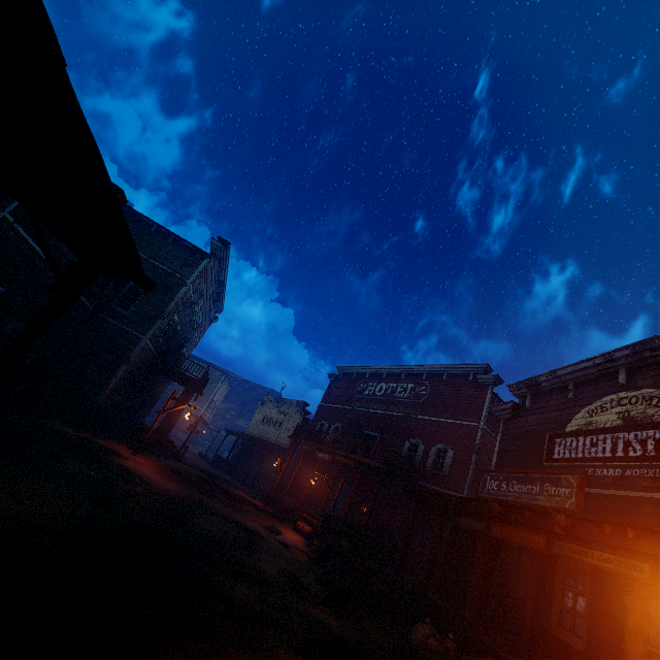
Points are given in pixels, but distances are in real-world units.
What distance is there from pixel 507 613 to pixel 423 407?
12.9 meters

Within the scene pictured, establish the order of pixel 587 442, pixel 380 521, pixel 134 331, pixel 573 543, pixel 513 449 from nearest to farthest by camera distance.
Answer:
pixel 573 543, pixel 587 442, pixel 513 449, pixel 134 331, pixel 380 521

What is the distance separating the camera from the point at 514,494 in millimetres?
8195

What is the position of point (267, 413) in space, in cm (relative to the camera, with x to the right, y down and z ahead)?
(-706, 939, 3734)

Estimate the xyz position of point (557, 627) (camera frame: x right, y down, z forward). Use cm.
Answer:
(532, 696, 772)

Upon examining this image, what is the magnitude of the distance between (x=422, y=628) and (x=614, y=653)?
3.75 metres

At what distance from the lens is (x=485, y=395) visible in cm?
1966

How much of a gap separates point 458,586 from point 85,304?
19.4m

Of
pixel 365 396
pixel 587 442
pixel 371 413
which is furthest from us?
pixel 365 396

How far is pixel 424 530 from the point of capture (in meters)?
29.1

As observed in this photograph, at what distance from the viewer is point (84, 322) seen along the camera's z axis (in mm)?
16891

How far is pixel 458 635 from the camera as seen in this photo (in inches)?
311

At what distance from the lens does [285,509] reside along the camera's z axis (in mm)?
20109

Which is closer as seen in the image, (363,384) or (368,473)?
(368,473)

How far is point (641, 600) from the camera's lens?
5043 millimetres

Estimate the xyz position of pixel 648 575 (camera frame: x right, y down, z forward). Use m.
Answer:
(4.77, 3.69, 4.95)

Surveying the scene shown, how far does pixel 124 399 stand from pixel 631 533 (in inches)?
881

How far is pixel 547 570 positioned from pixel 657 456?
4.04 m

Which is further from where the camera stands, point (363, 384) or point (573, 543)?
point (363, 384)

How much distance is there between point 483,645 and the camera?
7.15 meters

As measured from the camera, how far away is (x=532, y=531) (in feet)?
23.7

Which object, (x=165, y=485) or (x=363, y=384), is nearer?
(x=165, y=485)

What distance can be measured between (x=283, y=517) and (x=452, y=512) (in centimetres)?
978
